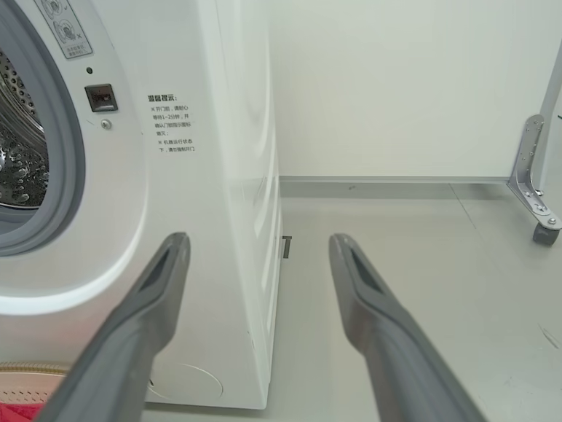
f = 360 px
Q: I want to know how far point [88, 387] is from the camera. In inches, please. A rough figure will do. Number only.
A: 2
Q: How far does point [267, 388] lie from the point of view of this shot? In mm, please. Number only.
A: 494
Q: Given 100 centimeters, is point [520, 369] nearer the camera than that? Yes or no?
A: yes
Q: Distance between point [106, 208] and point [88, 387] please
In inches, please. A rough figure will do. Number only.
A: 12
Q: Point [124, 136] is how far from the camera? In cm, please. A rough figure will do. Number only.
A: 29
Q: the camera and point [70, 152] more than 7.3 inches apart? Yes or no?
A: yes
